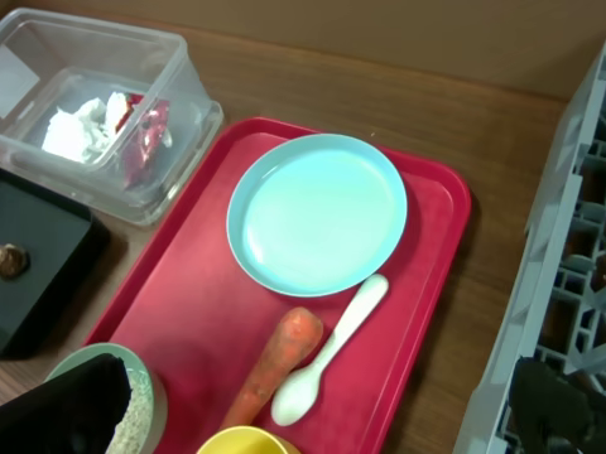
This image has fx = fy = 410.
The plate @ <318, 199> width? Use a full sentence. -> The breadth of the plate @ <318, 199> is about 18.3cm.
